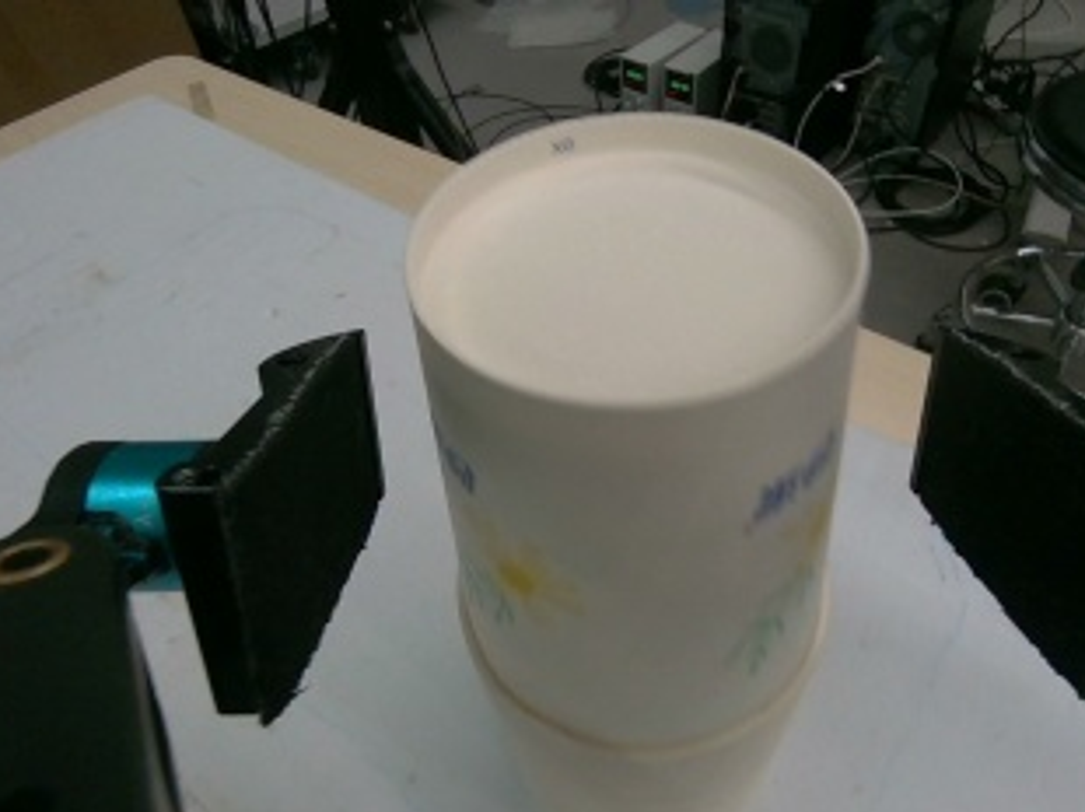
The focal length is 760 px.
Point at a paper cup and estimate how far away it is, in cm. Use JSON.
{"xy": [635, 250], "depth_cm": 11.2}
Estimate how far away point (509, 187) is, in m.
0.121
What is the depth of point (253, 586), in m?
0.075
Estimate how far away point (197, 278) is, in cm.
38.8
